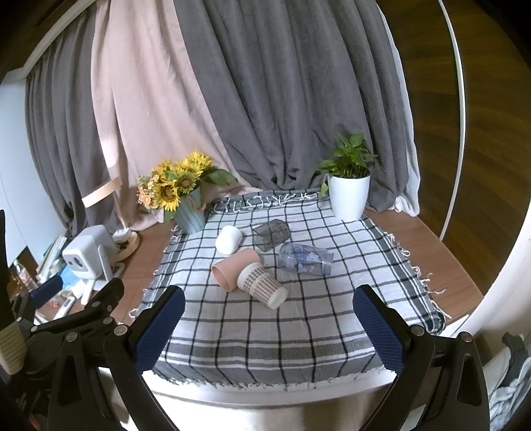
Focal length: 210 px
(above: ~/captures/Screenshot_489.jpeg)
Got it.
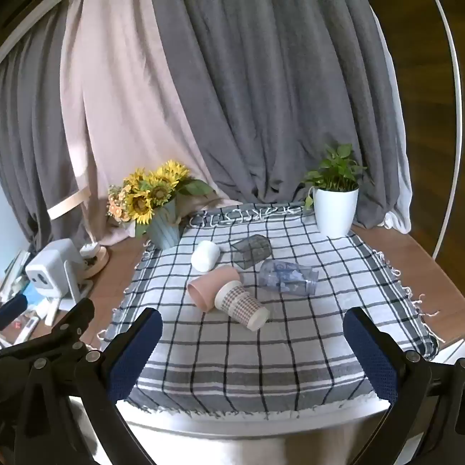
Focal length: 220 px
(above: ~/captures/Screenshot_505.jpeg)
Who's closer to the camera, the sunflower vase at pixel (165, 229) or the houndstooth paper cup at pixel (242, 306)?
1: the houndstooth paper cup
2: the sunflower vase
1

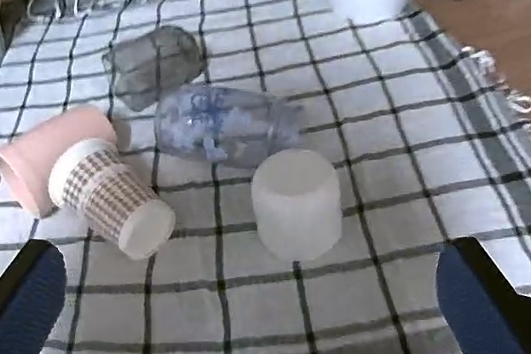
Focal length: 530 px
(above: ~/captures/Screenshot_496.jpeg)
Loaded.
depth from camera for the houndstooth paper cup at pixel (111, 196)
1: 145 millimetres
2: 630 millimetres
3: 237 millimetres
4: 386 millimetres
4

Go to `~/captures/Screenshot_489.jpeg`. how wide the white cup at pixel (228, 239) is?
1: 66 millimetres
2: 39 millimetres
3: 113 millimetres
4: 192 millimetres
1

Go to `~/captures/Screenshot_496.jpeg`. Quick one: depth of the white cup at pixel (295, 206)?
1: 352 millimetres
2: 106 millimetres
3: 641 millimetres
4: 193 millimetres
1

